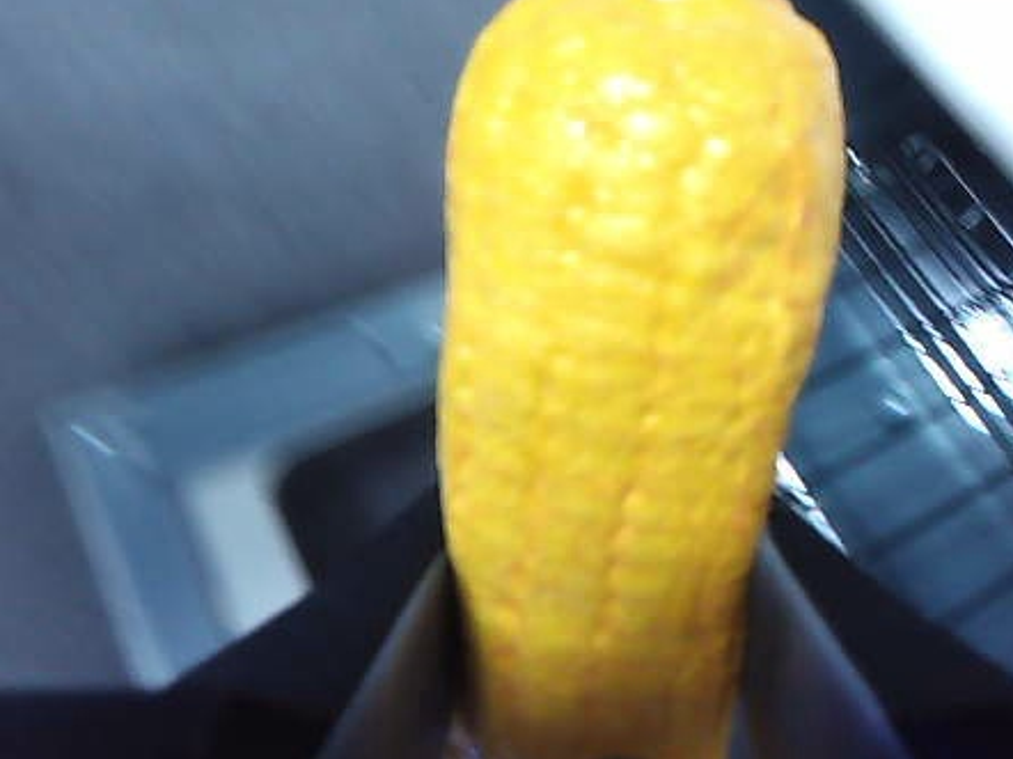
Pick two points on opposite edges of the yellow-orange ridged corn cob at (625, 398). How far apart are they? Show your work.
Actual size ≈ 3.3 cm
Edges: (437, 392), (792, 404)
Apparent size = √((792 - 437)² + (404 - 392)²) = 355 px
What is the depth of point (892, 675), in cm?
8.4
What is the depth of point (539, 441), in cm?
8.9
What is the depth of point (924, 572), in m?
0.32
